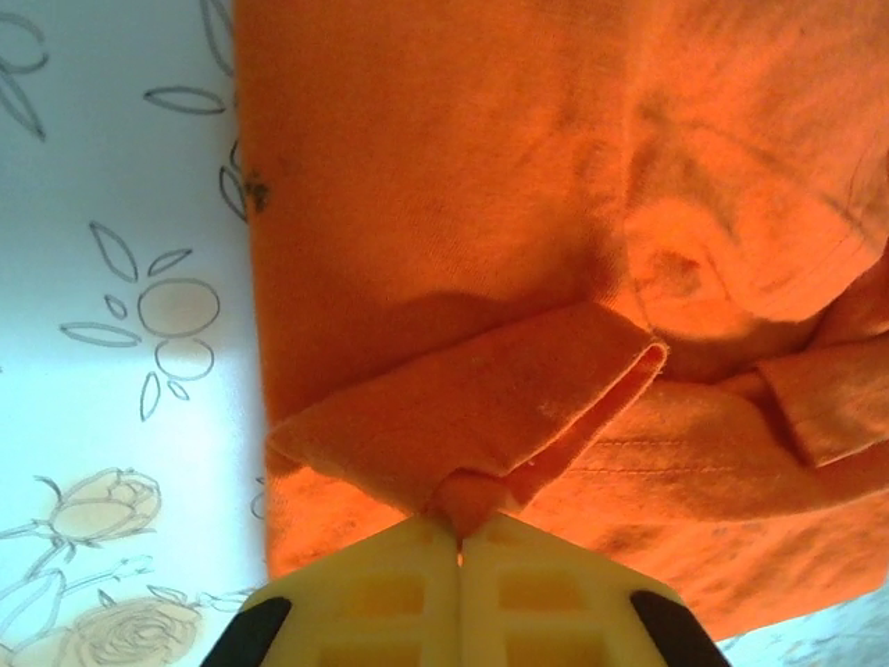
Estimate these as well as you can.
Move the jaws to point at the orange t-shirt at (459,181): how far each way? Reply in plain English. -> Needs 0 millimetres to the left and 54 millimetres up to point at the orange t-shirt at (459,181).
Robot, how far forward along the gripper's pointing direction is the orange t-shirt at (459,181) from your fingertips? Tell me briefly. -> About 30 millimetres.
